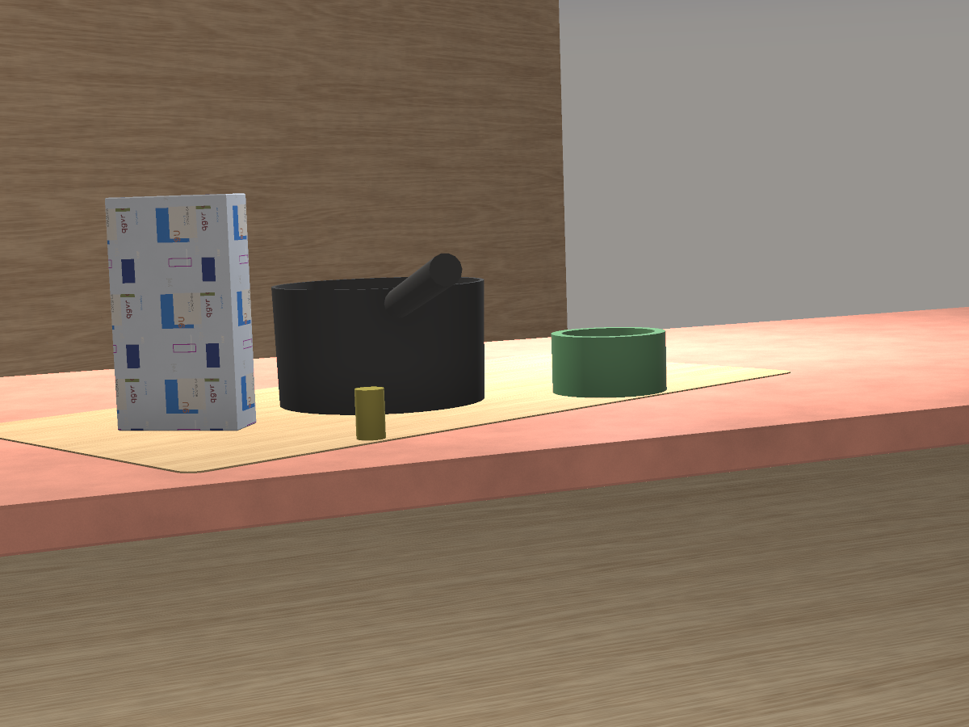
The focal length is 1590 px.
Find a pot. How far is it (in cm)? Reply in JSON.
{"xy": [382, 341], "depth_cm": 119.4}
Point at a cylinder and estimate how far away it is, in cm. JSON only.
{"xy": [370, 413], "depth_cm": 107.2}
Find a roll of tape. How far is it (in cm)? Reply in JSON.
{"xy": [609, 362], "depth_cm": 125.3}
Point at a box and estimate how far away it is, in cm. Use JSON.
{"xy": [181, 312], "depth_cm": 113.7}
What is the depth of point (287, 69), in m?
5.345
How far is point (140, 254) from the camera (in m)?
1.139
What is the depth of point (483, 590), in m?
3.689
